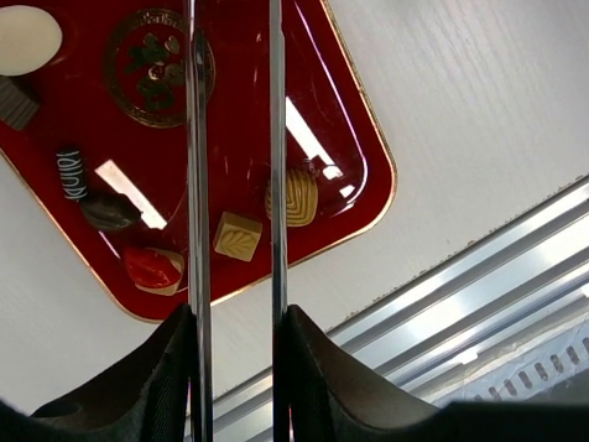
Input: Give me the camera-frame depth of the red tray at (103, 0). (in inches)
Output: Roughly 8.8 inches from the viewpoint.
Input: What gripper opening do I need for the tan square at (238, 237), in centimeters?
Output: Close to 2.3 centimeters.
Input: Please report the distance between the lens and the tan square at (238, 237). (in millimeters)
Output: About 264 millimeters.
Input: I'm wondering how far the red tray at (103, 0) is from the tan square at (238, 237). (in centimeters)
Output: Just about 13.1 centimeters.
